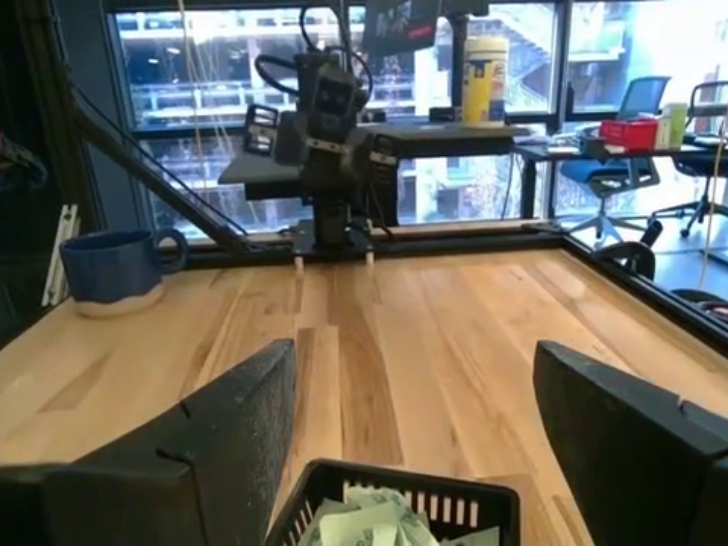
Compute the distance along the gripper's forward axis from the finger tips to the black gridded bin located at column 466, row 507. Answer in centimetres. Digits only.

9.9

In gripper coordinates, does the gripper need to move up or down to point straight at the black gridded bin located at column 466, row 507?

down

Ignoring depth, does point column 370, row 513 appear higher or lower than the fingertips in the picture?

lower

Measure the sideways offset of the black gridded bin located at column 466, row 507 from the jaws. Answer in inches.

right 1.4

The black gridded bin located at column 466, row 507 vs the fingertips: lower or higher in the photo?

lower

